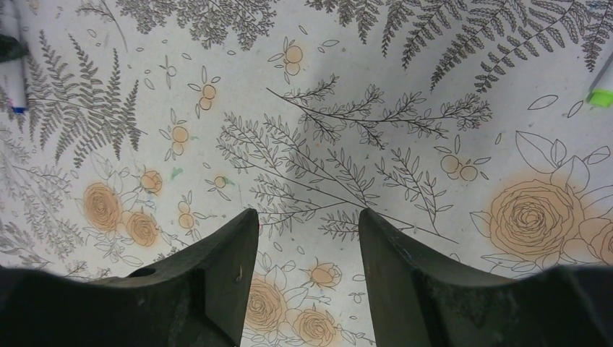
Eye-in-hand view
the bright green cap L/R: Right
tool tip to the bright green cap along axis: 31 mm
